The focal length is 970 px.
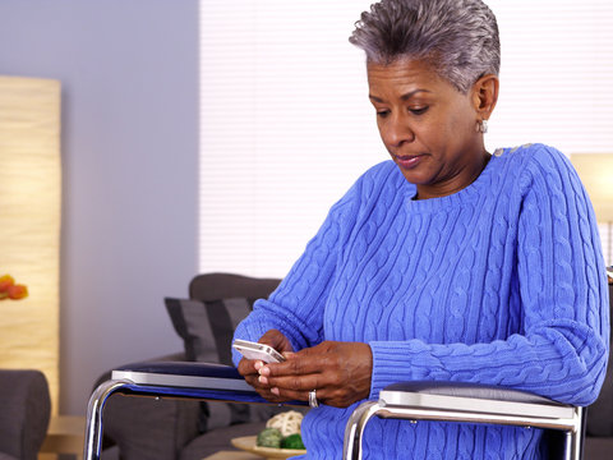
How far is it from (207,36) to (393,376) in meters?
3.68

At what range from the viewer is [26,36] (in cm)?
474

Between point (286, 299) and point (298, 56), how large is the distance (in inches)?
126

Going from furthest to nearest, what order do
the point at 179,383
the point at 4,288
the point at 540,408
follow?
the point at 4,288 → the point at 179,383 → the point at 540,408

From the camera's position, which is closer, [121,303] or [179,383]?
[179,383]

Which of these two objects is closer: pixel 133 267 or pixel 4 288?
pixel 4 288

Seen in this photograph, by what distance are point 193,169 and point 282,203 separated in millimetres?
465

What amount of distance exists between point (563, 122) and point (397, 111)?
10.7 ft

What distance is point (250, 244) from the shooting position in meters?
4.63

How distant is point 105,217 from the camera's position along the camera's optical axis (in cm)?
471

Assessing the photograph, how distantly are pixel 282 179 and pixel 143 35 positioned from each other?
0.98m

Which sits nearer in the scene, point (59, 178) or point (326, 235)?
point (326, 235)

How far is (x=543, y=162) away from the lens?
134 cm

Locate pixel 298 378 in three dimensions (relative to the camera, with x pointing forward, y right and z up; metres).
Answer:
(1.26, -0.01, -0.19)

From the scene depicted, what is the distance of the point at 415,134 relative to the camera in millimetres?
1355

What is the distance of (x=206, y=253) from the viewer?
4660mm

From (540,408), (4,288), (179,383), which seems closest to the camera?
(540,408)

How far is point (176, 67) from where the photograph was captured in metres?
4.69

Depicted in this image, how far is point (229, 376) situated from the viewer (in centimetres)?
145

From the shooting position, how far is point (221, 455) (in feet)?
9.61

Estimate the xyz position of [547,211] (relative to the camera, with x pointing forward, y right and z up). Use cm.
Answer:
(130, 32, 2)

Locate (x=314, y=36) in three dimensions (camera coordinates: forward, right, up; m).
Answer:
(4.62, 0.04, 0.92)

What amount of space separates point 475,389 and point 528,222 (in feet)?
0.93
